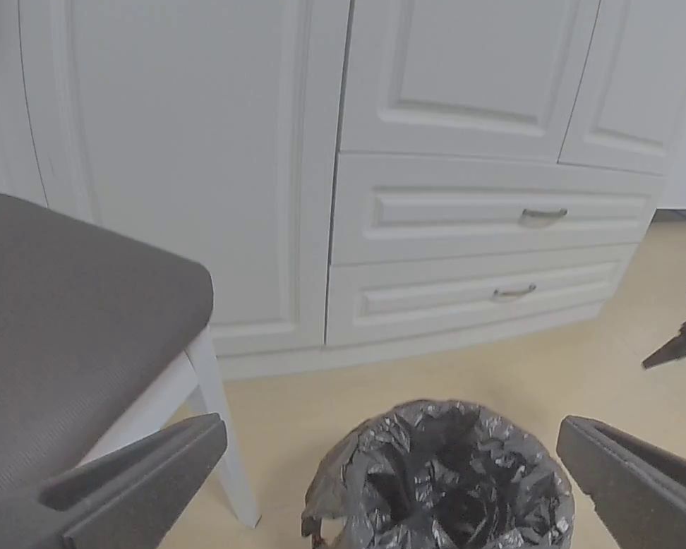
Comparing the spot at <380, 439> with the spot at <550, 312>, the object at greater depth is the spot at <550, 312>.
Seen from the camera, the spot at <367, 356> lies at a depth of 73.8 centimetres.
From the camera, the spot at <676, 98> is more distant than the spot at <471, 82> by 7.1 centimetres.
